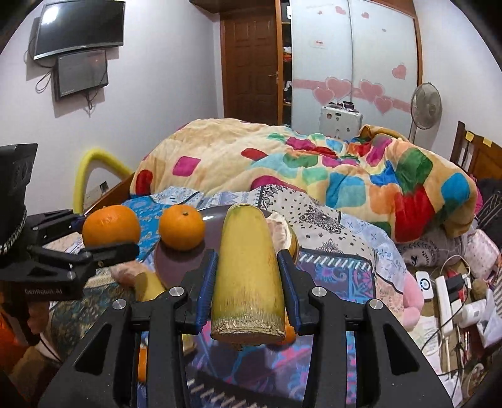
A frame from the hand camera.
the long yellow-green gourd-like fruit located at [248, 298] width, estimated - 3 cm
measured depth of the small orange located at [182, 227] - 24 cm
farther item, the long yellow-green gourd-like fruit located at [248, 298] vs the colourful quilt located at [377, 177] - the colourful quilt
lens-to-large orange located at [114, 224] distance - 13 cm
